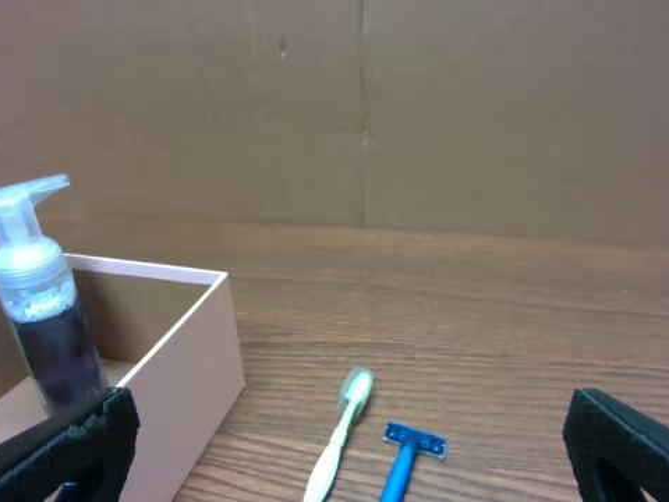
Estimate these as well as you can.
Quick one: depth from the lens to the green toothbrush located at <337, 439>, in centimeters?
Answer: 29.5
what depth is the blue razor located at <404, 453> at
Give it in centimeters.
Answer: 28.1
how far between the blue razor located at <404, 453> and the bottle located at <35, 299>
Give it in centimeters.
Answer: 25.9
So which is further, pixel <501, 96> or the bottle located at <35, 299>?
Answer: pixel <501, 96>
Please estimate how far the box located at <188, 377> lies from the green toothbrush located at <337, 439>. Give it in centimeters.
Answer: 10.4
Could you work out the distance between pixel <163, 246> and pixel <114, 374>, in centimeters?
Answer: 25.5
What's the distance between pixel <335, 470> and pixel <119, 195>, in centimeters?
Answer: 58.2
